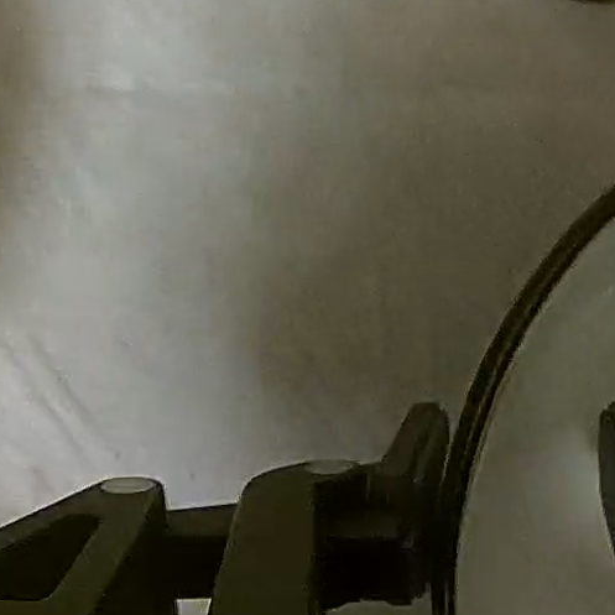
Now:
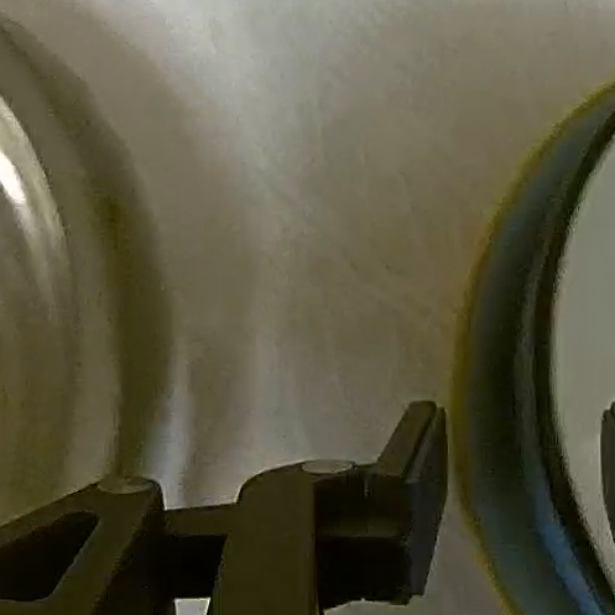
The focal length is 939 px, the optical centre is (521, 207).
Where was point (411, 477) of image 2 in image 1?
on the gripper
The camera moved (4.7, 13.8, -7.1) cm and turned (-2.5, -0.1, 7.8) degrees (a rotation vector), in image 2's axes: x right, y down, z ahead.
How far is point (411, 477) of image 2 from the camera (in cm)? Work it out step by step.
Match in image 1: it moves with the camera, so can't triangulate
Depth by eye ≈ 10.9 cm
